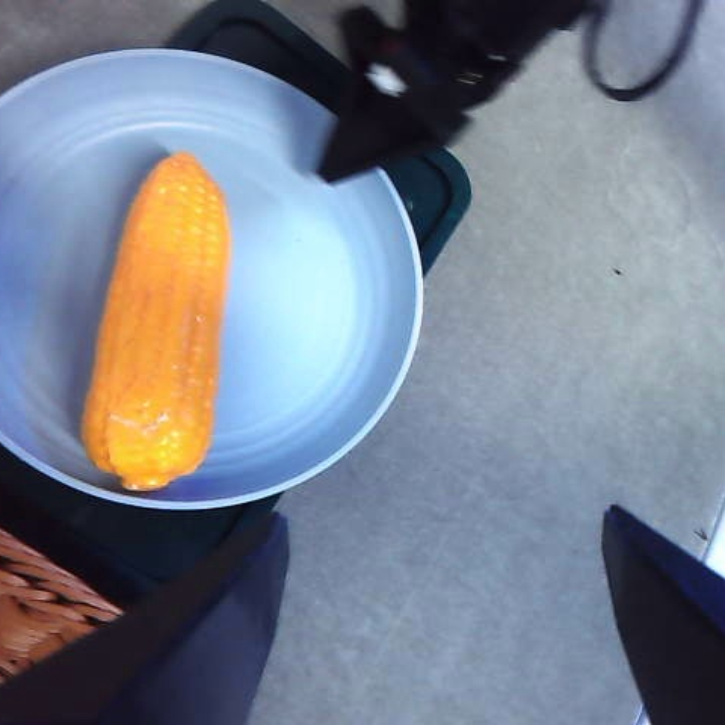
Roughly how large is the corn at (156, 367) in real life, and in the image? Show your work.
Real span ≈ 14.4 cm
Opposite edges: (135, 490), (194, 157)
Span in the image = √((194 - 135)² + (490 - 157)²) = 338 px
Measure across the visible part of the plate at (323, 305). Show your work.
Real span ≈ 20.0 cm
Opposite edges: (188, 52), (188, 508)
Span in the image = 508 - 52 = 456 px
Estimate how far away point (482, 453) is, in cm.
36.2
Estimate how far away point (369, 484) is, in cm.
33.6
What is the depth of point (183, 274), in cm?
27.5
